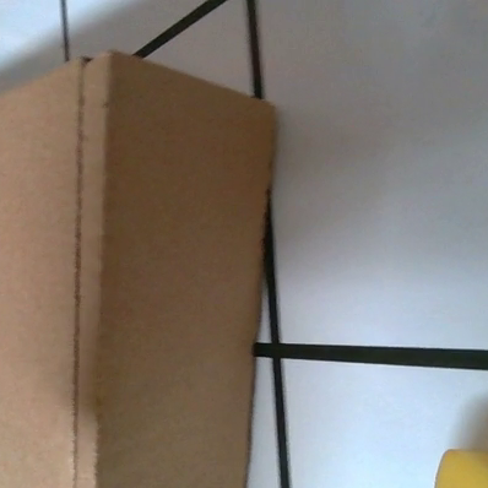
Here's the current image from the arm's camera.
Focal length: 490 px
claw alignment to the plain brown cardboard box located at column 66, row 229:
left: 2.9cm; up: 3.8cm
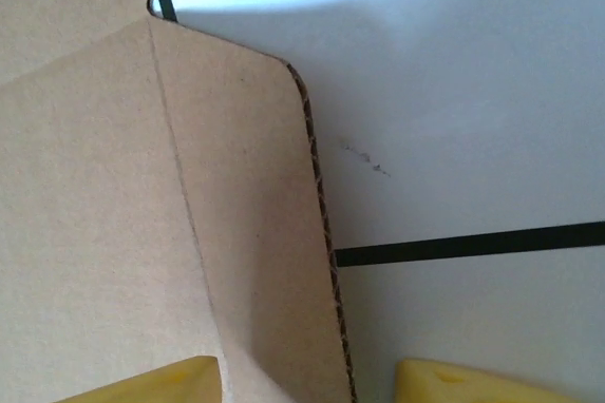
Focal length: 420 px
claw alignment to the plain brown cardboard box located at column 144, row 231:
left: 4.7cm; up: 1.8cm
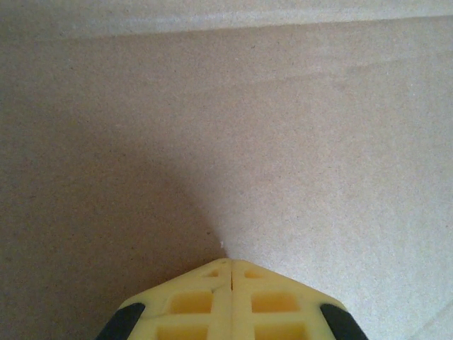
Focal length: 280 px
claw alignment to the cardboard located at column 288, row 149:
right: 2.3cm; up: 3.2cm
